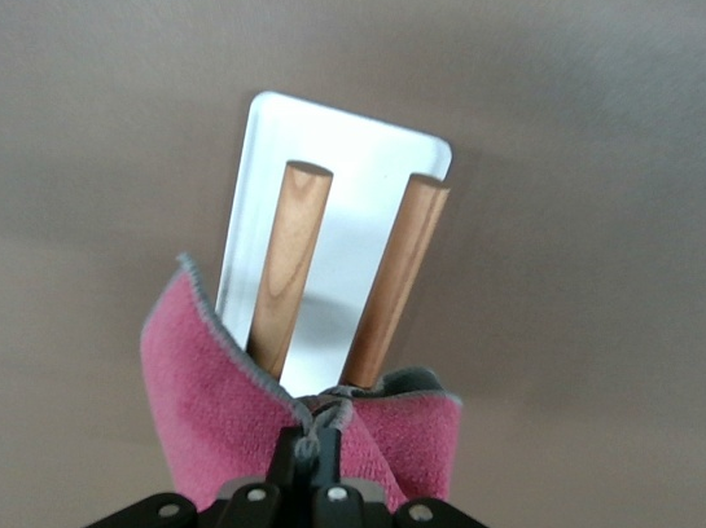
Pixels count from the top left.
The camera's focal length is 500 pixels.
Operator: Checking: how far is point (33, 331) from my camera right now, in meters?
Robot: 0.319 m.
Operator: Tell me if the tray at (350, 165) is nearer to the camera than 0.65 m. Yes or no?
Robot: Yes.
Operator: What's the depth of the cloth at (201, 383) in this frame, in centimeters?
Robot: 17.0 cm.
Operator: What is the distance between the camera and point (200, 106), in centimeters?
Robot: 26.1 cm.
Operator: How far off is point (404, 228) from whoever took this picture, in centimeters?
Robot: 17.9 cm.
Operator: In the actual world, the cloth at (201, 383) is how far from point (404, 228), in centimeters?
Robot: 8.9 cm.
